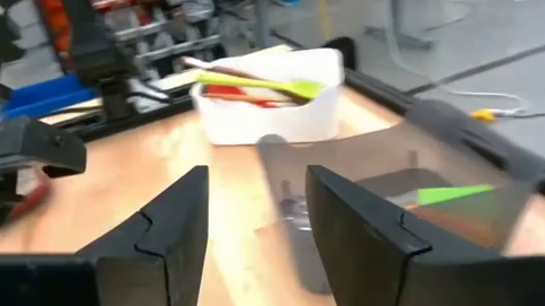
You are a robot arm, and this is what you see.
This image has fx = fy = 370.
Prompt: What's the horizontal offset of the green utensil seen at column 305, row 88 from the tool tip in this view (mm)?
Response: Right 111 mm.

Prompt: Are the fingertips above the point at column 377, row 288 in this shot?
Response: Yes.

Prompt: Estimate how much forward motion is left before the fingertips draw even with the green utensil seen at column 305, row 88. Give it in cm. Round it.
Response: 41 cm.

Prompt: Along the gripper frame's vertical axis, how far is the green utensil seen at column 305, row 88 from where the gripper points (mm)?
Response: Down 91 mm.

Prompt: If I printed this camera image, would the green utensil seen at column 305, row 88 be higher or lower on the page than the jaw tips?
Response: Higher.

